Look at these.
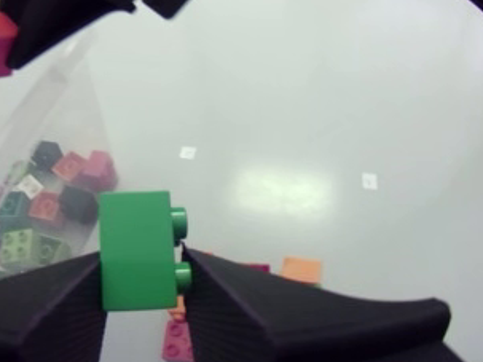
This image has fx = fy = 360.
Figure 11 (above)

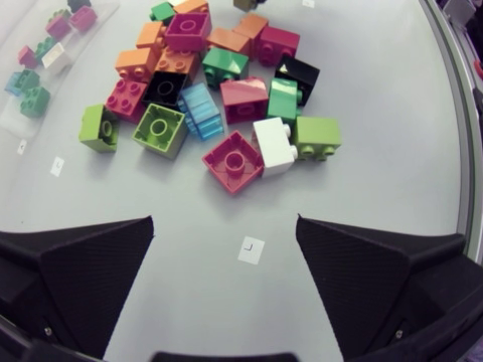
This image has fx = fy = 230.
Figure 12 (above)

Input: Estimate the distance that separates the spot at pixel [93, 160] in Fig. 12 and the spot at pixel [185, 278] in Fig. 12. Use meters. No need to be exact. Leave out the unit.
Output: 0.13
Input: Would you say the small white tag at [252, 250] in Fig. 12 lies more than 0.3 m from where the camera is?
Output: nope
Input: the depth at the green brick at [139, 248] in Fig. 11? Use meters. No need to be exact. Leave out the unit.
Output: 0.09
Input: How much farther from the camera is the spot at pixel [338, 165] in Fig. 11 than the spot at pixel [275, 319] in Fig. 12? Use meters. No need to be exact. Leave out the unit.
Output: 0.22
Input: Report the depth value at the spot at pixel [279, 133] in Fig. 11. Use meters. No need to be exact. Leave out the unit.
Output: 0.40
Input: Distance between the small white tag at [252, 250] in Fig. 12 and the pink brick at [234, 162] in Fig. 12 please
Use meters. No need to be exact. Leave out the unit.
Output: 0.06
